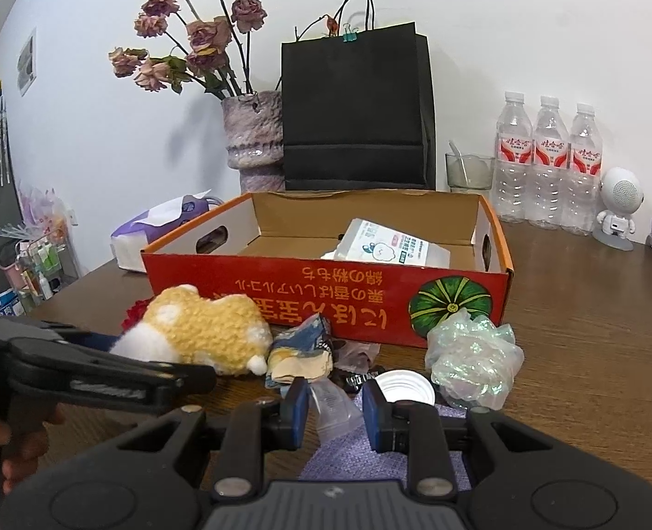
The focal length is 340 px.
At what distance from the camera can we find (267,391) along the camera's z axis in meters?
0.222

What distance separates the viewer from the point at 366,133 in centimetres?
52.3

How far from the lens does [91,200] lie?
1.196 m

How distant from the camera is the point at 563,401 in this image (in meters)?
0.178

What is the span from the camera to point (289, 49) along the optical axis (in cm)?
52.2

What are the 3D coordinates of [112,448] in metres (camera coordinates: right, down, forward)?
(-0.049, 0.039, 0.058)

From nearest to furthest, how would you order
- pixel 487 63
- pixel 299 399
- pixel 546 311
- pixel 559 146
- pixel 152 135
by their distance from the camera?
pixel 299 399
pixel 546 311
pixel 559 146
pixel 487 63
pixel 152 135

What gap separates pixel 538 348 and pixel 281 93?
1.816ft

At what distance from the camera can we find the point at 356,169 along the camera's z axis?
553 millimetres

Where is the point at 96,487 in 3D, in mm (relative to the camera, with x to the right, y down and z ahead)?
(-44, 39, 43)

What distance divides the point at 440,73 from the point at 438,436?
0.619 metres

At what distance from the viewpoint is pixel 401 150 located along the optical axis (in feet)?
1.649

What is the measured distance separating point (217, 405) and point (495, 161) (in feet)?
1.744

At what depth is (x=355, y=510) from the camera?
45 millimetres

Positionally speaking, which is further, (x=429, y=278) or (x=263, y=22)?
(x=263, y=22)

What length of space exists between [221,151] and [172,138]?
0.647ft

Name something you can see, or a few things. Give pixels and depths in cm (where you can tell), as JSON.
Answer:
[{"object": "glass", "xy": [468, 171]}, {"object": "white packet", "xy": [394, 249], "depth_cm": 25.1}, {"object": "box", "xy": [324, 296], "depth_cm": 25.5}, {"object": "clear plastic tube", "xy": [334, 411]}, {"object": "purple cloth", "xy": [356, 456], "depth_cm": 16.2}, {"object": "white cap", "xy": [403, 386], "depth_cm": 18.6}]

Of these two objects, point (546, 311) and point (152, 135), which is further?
point (152, 135)
